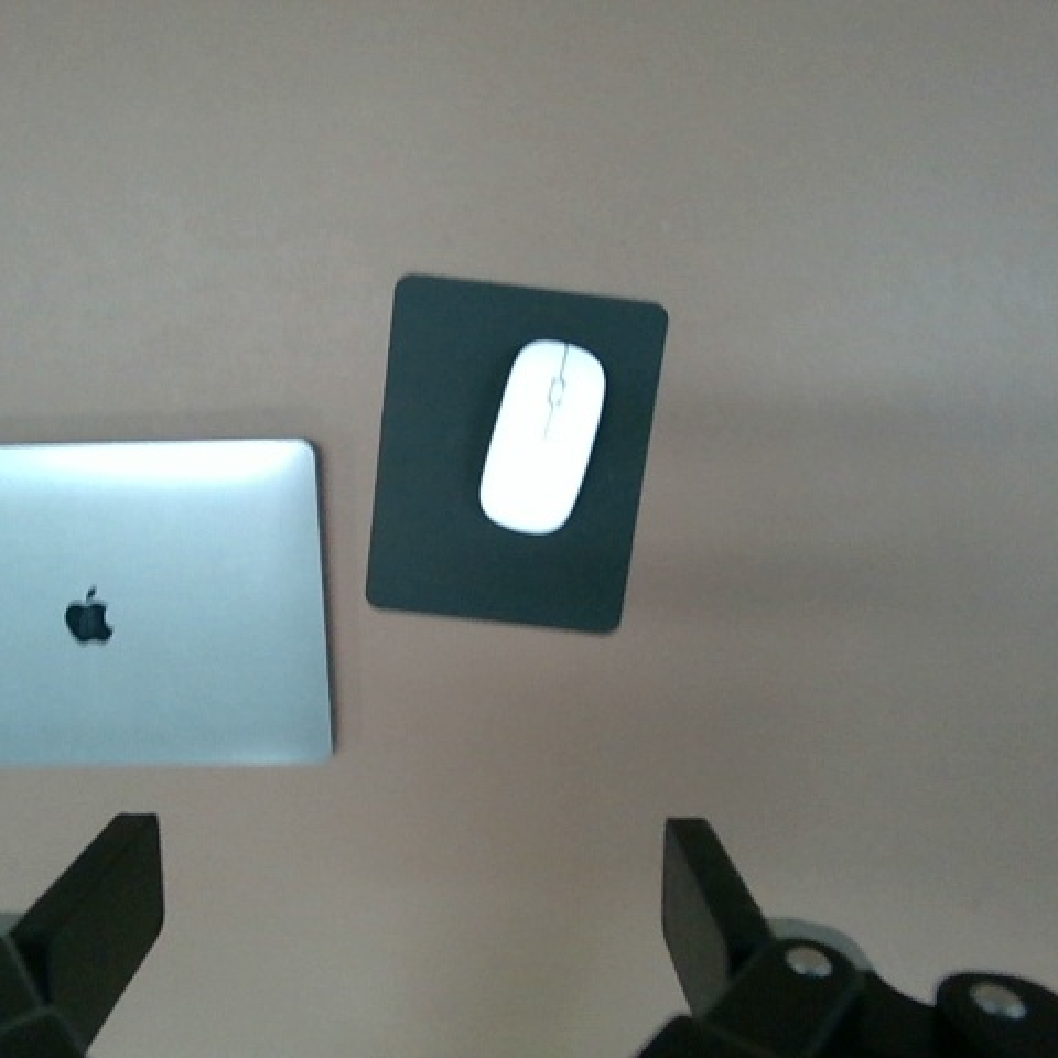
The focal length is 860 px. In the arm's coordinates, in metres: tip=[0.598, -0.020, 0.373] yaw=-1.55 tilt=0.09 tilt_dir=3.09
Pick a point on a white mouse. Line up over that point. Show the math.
White mouse: at (554, 397)
Spot straight below the gripper: (452, 530)
Gap right in the picture ~ 0.062 m
Gap up in the picture ~ 0.081 m
Picture right, in the arm's axes = (cos(yaw), sin(yaw)) = (cos(-1.55), sin(-1.55)) = (0.021, -1.000)
Picture up, in the arm's axes = (-sin(yaw), cos(yaw)) = (1.000, 0.021)
Move = gap right * picture right + gap up * picture up = 0.062 * (0.021, -1.000) + 0.081 * (1.000, 0.021) = (0.082, -0.060) m
Goal = tip + move = (0.598, -0.020) + (0.082, -0.060) = (0.680, -0.080) m
Distance to move = sqrt(0.082**2 + (-0.060)**2) = 0.102 m
Lined up to begin with (within 0.02 m)? 0.102 >= 0.02, so no
